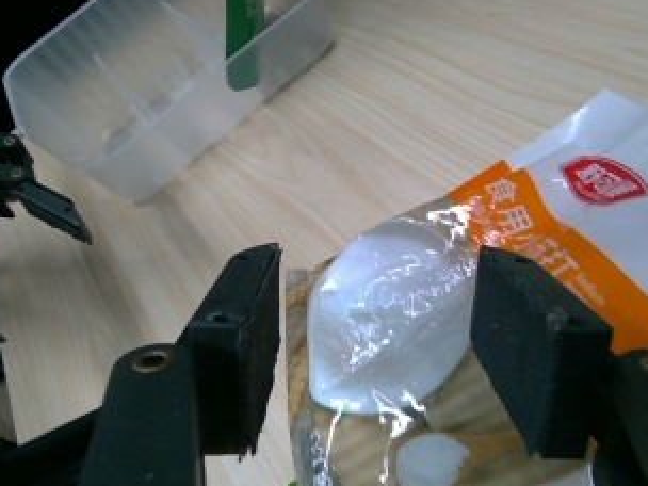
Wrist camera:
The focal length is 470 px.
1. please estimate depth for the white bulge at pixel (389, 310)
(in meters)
About 0.193 m.
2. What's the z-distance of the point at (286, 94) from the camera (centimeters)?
Approximately 36.9 cm.
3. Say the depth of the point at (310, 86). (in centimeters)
36.3 cm or so.
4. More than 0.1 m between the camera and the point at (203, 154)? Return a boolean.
True
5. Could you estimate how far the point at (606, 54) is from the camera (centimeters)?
Somewhere near 26.6 cm.
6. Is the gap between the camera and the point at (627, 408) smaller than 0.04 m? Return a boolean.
False
